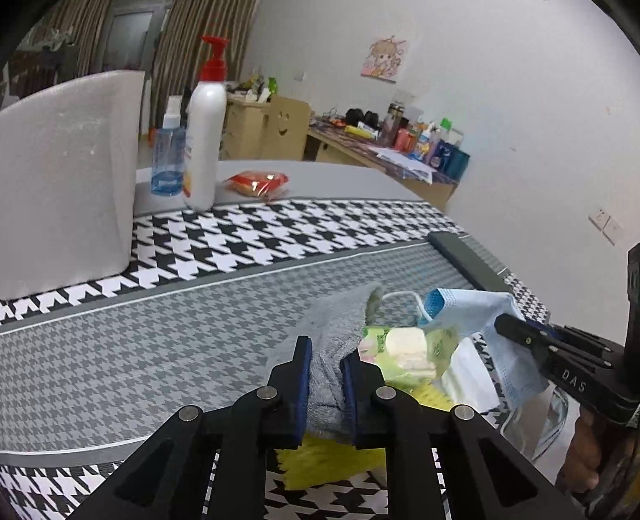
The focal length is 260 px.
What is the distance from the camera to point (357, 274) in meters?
0.257

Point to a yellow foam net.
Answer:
(331, 462)

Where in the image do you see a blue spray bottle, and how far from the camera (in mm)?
[168, 161], 262 mm

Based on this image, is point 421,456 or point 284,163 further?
point 284,163

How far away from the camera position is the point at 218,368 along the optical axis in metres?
0.143

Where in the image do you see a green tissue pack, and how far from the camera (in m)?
(402, 349), 0.133 m

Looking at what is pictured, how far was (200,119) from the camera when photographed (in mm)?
208

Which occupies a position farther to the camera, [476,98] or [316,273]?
[476,98]

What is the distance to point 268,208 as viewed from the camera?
1.034 feet

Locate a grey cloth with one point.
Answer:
(340, 320)

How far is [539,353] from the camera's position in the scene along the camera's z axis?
116 mm

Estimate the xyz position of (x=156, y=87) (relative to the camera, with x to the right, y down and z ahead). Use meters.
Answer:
(-2.062, -2.219, 2.209)

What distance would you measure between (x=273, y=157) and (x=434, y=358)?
1225 mm

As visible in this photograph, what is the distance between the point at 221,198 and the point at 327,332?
0.259 metres

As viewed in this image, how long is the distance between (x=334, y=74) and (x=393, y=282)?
6.070 feet

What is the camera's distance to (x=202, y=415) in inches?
2.41

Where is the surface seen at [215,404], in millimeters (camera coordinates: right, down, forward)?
(-62, 83, 124)

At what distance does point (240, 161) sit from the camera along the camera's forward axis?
42.8 centimetres

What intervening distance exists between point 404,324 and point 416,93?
1362 mm

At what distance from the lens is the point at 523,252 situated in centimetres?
85.6
